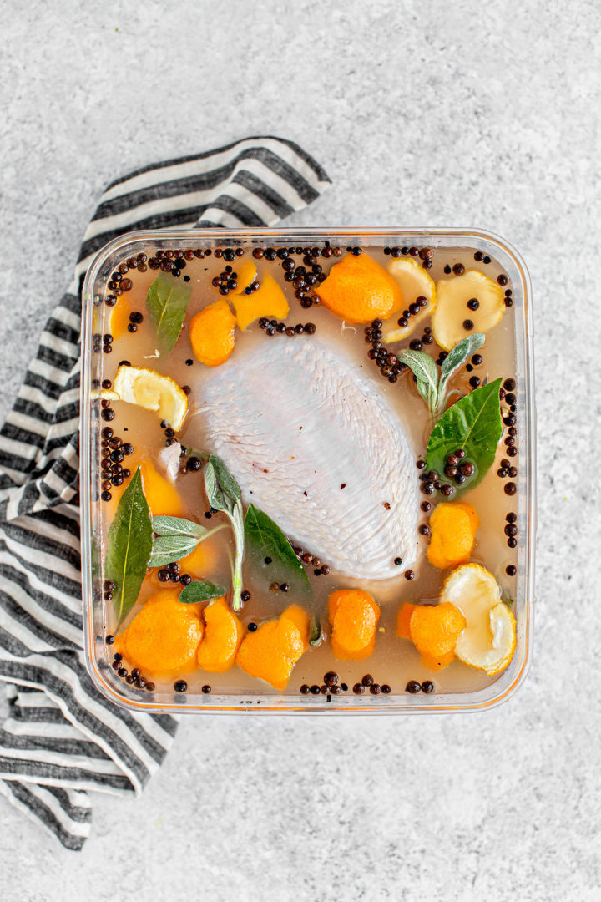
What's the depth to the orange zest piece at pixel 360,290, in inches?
21.0 in.
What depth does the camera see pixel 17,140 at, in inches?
Approximately 24.0 in.
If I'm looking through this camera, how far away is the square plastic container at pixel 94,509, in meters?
Close to 0.551 m.
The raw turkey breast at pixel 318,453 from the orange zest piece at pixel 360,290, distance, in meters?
Somewhere around 0.087 m.
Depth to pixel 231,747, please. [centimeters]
60.9 cm or so.
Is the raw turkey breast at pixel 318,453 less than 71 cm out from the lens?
yes
